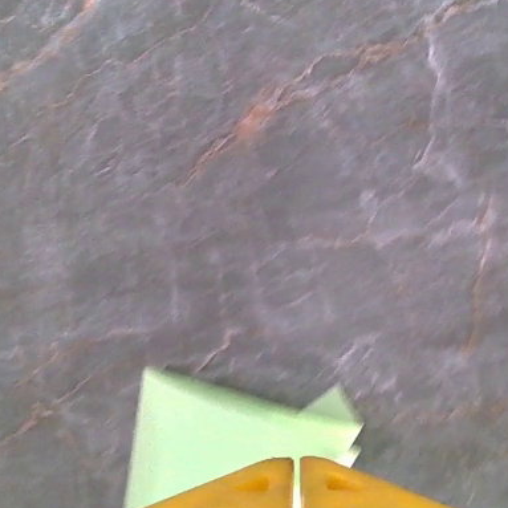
With respect to the gripper, is the paper at (202, 431) located on the left or on the right?
Answer:
left
How deep is the paper at (202, 431) relative to the fingertips, in the gripper's pointing direction? A rough figure will do. Write numbers in words.
Answer:
sixty-four millimetres
